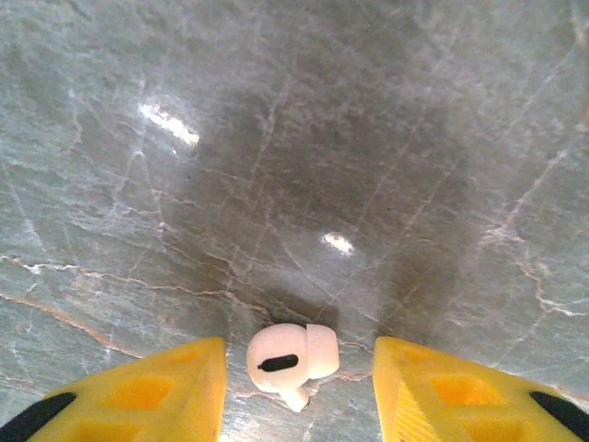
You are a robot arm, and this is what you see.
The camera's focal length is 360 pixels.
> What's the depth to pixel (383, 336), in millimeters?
92
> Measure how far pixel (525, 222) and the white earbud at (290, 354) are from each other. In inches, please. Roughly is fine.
2
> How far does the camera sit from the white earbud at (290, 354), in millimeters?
82
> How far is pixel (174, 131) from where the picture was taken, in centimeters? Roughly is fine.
7
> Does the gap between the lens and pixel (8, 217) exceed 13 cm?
No.
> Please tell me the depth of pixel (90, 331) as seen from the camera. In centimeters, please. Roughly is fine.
10
